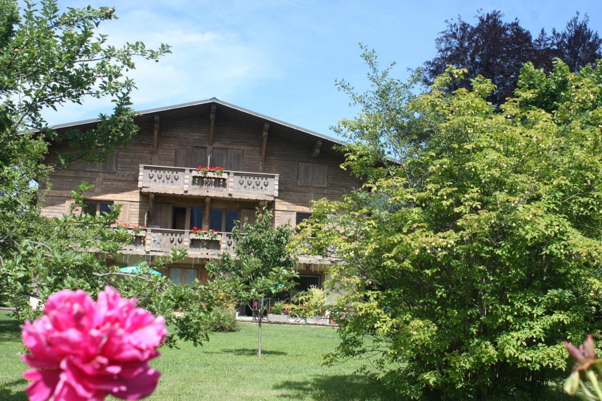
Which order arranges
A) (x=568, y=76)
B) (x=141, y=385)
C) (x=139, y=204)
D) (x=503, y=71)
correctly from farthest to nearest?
(x=139, y=204) → (x=503, y=71) → (x=568, y=76) → (x=141, y=385)

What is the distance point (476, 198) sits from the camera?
9789 mm

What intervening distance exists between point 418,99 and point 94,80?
604cm

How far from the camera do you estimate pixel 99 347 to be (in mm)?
1417

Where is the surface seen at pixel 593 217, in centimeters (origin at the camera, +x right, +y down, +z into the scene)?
(469, 28, 955)

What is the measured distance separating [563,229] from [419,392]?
3462mm

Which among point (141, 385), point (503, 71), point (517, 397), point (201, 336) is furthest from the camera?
point (503, 71)

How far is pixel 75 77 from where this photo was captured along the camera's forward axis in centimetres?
684

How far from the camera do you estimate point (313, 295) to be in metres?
11.7

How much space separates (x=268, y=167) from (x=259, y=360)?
618 inches

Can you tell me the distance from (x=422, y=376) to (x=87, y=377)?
868 centimetres

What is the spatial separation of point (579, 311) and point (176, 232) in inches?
854

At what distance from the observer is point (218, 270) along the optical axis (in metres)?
18.7

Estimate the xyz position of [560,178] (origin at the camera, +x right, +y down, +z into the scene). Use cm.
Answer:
(384, -33, 882)

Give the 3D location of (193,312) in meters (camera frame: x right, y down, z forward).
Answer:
(-1.06, 1.10, 5.86)

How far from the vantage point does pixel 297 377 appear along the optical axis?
13.0 m

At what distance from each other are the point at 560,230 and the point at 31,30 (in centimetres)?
746

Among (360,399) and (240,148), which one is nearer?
(360,399)

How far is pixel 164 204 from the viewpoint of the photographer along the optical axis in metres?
29.8

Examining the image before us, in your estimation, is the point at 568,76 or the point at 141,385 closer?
the point at 141,385

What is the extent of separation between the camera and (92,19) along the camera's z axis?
23.3 feet

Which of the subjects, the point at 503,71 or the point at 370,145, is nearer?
the point at 370,145

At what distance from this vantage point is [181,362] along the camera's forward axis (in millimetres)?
14875
